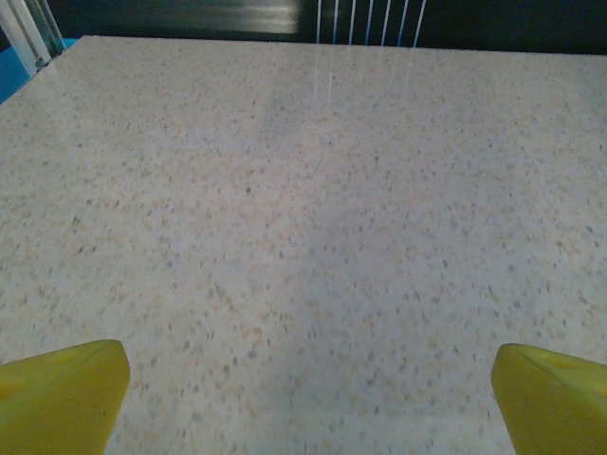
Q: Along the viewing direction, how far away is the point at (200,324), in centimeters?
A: 17.6 centimeters
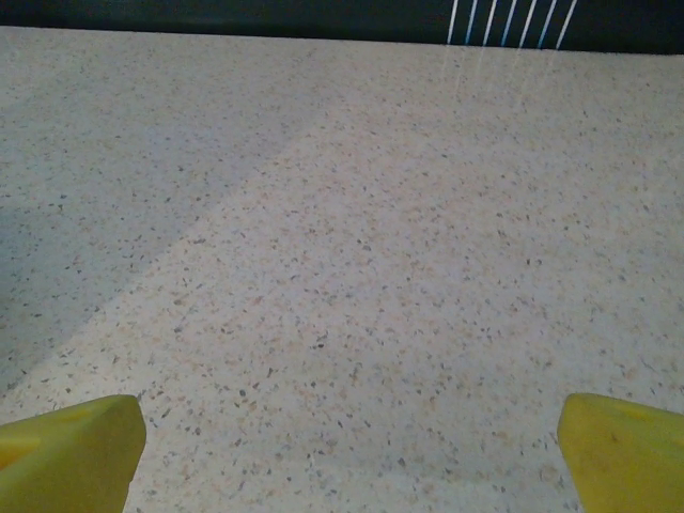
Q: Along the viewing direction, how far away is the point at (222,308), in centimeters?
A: 22.4 centimeters
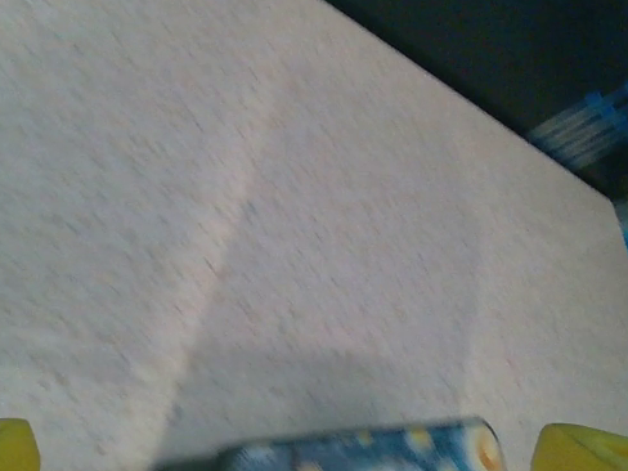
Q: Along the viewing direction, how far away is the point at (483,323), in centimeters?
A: 45.3 centimeters
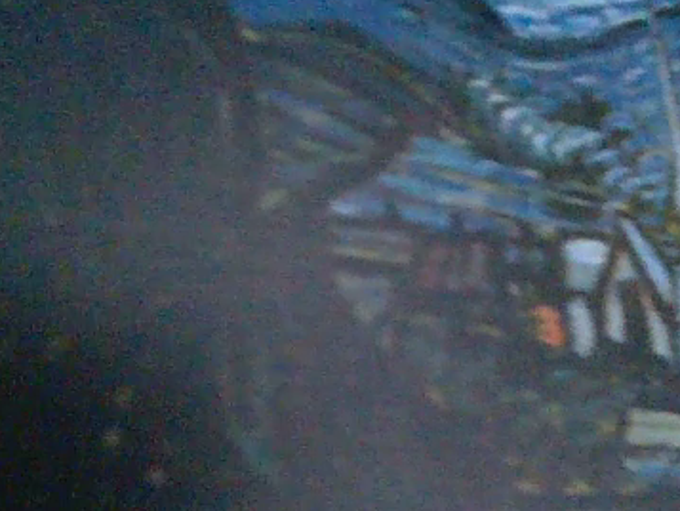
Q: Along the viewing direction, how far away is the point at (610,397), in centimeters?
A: 4.5 centimeters
